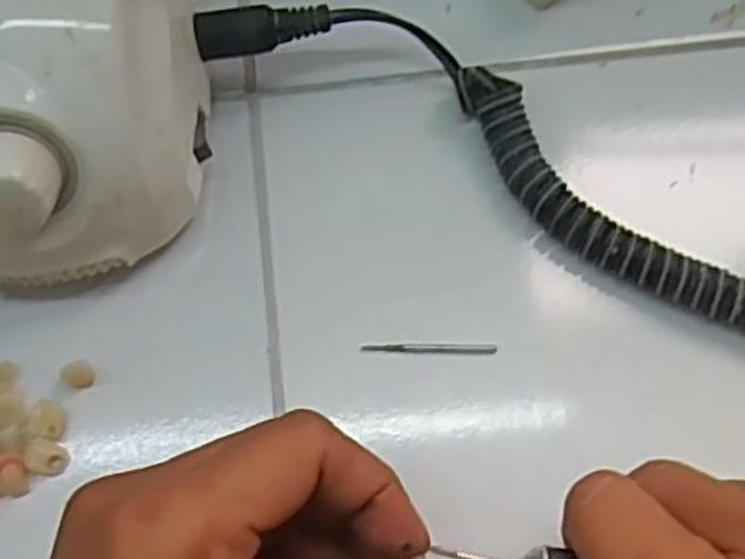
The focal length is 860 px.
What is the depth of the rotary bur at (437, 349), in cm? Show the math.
Endpoints: (360, 347), (497, 349)
Actual span: about 4.5 cm
Span in pixels = sqrt((497 - 360)^2 + (349 - 347)^2) = 137 px
Distance = focal length * actual span / span in pixels = 860 * 4.5 / 137 = 28.2 cm
